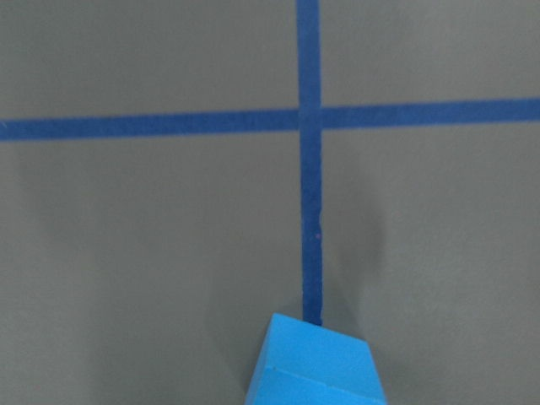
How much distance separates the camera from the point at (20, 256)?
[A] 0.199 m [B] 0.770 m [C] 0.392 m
[A] 0.199 m
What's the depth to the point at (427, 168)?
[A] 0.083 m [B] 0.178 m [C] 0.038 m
[B] 0.178 m
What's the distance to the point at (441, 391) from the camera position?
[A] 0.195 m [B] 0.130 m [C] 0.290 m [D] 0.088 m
[A] 0.195 m
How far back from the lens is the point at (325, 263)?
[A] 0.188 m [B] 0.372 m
[A] 0.188 m
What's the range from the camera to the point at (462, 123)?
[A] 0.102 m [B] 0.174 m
[B] 0.174 m
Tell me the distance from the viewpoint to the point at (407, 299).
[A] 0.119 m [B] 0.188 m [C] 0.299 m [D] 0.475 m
[B] 0.188 m
